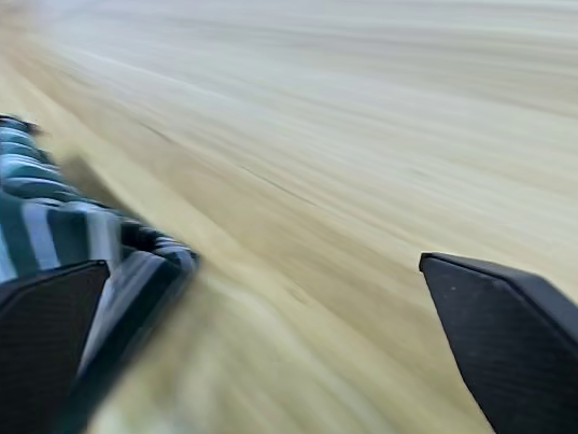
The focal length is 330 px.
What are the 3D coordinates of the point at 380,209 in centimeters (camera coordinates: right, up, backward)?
(4.4, 0.4, -16.1)

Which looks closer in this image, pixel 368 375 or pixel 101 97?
pixel 368 375

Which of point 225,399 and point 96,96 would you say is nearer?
point 225,399

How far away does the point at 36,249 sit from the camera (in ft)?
0.347

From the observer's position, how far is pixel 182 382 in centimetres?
12.3

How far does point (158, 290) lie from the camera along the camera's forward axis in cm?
13.9

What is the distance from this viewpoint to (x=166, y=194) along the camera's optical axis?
0.204 meters

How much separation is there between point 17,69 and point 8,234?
0.487 metres

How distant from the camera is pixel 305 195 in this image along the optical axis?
17.9cm

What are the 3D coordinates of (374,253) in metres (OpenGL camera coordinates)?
(0.037, -0.016, -0.145)

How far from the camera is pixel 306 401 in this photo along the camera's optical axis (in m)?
0.112

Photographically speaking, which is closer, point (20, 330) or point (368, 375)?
point (20, 330)

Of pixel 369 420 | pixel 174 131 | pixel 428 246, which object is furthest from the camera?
pixel 174 131

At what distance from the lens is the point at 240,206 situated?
0.183 meters

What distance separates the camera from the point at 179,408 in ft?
0.384

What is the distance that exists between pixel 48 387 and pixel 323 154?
0.552ft

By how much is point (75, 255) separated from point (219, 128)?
15.5 centimetres

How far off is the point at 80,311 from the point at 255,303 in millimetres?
71

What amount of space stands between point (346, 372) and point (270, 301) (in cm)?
4.1

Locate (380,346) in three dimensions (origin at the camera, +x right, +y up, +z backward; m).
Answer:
(0.033, -0.047, -0.119)

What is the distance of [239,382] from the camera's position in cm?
11.9

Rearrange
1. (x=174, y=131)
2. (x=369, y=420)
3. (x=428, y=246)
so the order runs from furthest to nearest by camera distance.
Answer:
(x=174, y=131), (x=428, y=246), (x=369, y=420)

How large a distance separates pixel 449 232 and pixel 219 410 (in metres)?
0.117
